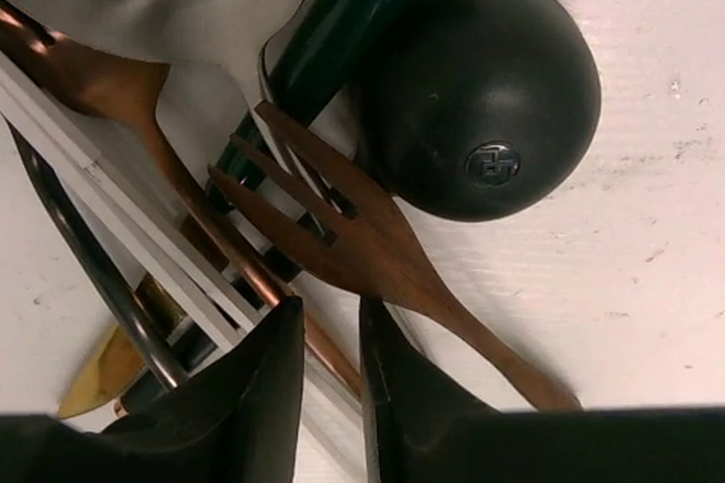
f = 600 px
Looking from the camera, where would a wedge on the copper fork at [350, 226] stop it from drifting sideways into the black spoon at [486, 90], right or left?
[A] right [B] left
A
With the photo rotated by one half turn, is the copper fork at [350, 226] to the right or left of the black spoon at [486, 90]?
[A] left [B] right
B
